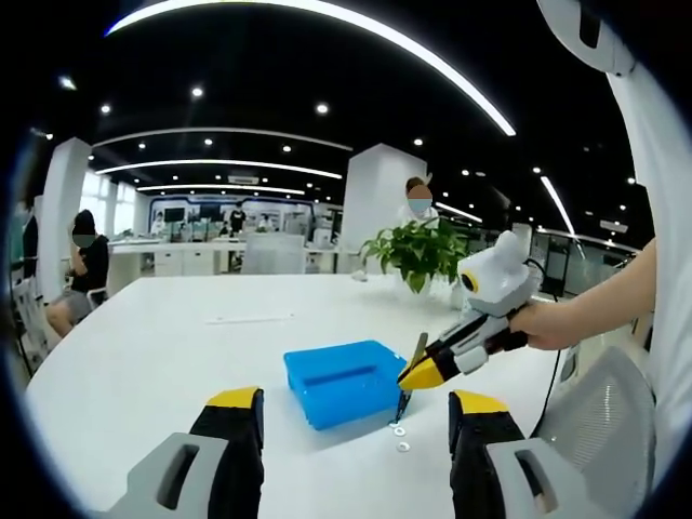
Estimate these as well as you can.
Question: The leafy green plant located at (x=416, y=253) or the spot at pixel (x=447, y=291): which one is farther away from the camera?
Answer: The spot at pixel (x=447, y=291) lies farther out.

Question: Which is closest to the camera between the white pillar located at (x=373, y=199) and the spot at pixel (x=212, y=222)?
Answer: the white pillar located at (x=373, y=199)

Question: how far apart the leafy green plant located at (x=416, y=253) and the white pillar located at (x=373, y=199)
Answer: Estimated: 279 centimetres.

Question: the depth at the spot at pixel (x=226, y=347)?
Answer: 39 centimetres.

